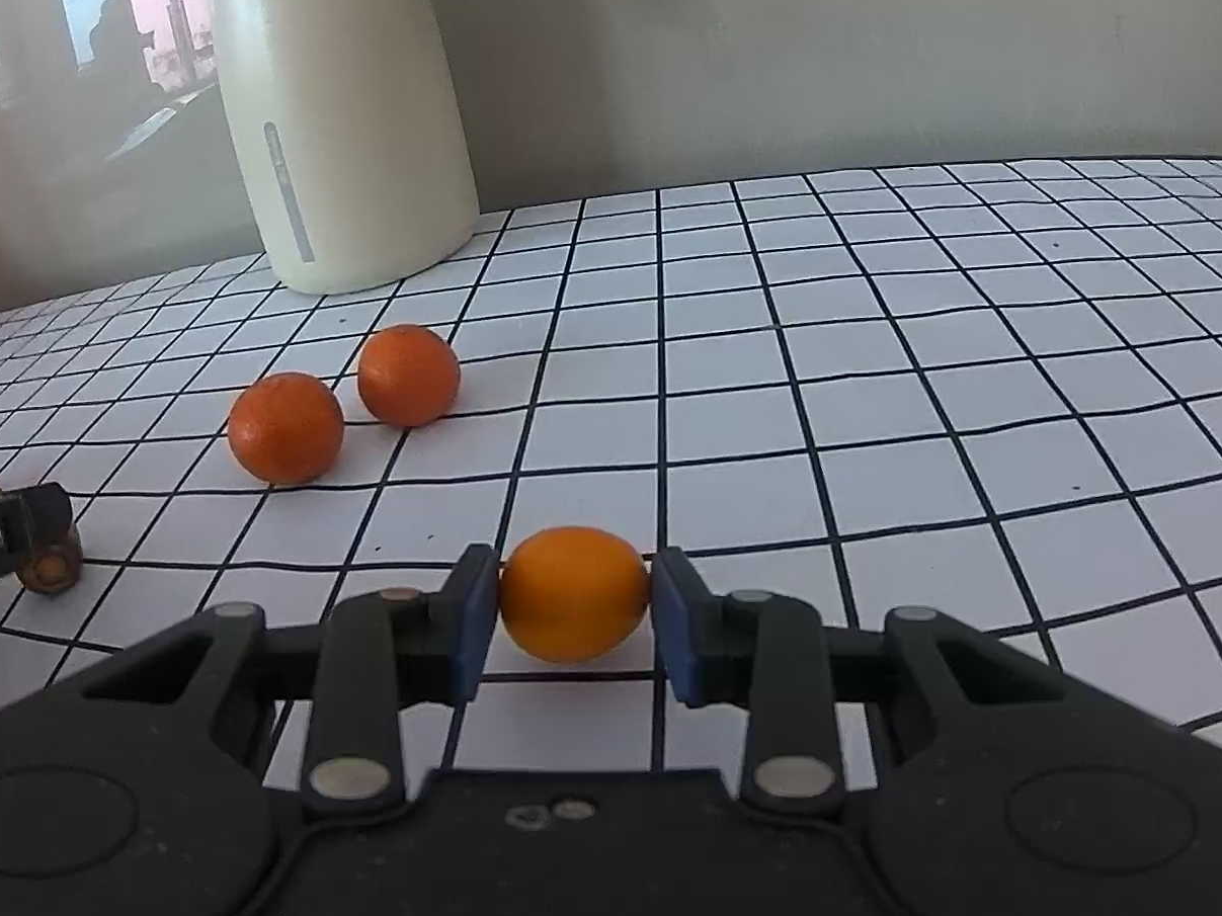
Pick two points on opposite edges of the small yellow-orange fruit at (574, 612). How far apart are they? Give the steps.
Physical size ≈ 2.6 cm
Endpoints: (574, 526), (574, 664)
Size in pixels = 664 - 526 = 138 px
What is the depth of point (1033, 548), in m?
0.171
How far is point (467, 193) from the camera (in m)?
0.423
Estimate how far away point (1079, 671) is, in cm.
13.6
